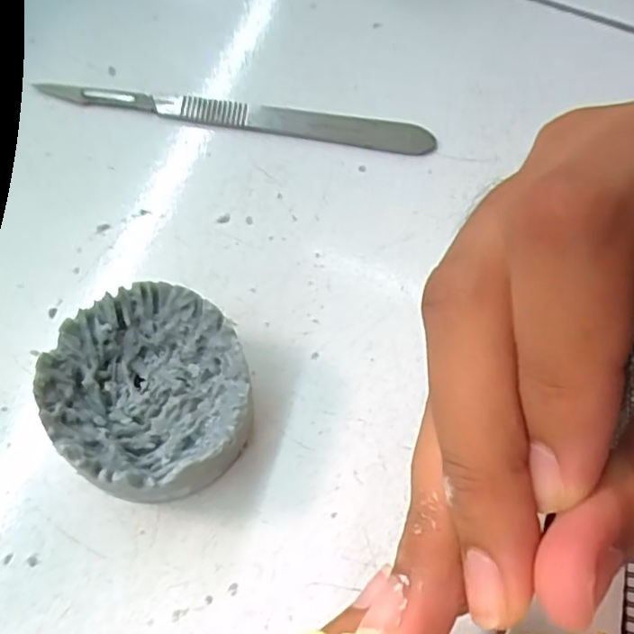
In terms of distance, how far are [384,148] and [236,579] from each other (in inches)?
5.94

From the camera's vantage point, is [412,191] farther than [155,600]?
Yes

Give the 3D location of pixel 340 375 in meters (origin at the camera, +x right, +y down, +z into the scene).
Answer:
(0.007, 0.018, 0.183)

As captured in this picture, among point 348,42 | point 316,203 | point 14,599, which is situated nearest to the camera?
point 14,599

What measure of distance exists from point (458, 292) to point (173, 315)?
0.301 feet

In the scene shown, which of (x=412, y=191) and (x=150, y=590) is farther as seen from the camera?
(x=412, y=191)

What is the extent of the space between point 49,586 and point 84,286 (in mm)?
83

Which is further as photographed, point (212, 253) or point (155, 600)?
point (212, 253)

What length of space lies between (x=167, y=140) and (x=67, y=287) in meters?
0.06

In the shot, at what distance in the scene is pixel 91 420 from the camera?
15.4cm

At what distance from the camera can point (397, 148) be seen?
222mm

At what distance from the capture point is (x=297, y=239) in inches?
7.93

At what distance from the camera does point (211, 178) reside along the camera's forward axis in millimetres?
206

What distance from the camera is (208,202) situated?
0.665 ft

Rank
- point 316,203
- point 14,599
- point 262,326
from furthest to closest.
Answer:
point 316,203 > point 262,326 > point 14,599

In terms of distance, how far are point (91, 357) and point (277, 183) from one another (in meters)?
0.09

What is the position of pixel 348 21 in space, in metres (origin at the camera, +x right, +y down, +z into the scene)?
(0.017, -0.154, 0.318)

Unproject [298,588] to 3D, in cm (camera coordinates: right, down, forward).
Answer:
(-0.5, 7.0, 15.7)

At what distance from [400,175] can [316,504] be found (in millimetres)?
118

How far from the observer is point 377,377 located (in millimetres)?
185

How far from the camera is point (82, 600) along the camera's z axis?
0.15 meters

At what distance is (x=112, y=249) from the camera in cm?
19.1

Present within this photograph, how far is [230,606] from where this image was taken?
0.505ft
